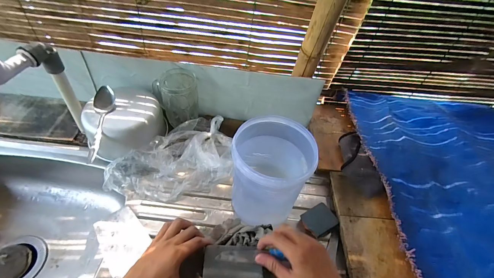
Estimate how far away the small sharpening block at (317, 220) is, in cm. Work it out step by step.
Edges: (309, 208), (329, 233)
Physical size across the view: about 5.9 cm
Apparent size = sqrt((329 - 309)^2 + (233 - 208)^2) = 32 px
Focal length: about 260 px
Distance = focal length * physical size / apparent size = 260 * 5.9 / 32 = 47.9 cm
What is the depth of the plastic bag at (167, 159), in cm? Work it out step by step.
Edges: (102, 184), (223, 120)
Physical size across the view: about 28.1 cm
Apparent size = sqrt((223 - 102)^2 + (184 - 120)^2) = 137 px
Distance = focal length * physical size / apparent size = 260 * 28.1 / 137 = 53.3 cm
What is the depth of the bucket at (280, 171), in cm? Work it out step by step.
Edges: (274, 116), (274, 225)
Physical size across the view: about 19.2 cm
Apparent size = 225 - 116 = 109 px
Distance = focal length * physical size / apparent size = 260 * 19.2 / 109 = 45.8 cm
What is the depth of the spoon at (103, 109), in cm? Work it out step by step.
Edges: (100, 87), (93, 161)
Physical size across the view: about 14.2 cm
Apparent size = sqrt((100 - 93)^2 + (161 - 87)^2) = 74 px
Distance = focal length * physical size / apparent size = 260 * 14.2 / 74 = 49.9 cm
